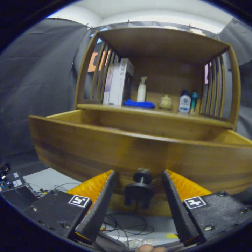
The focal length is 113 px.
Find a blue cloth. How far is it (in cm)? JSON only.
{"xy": [139, 103], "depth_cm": 52.0}
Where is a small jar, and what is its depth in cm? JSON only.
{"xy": [165, 102], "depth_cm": 55.6}
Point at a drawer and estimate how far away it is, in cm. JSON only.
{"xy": [146, 154], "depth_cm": 13.5}
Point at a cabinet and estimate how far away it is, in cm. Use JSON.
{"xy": [160, 70], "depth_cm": 58.6}
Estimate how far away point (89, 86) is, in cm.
98.5
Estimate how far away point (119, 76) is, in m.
0.47
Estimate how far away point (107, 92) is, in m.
0.51
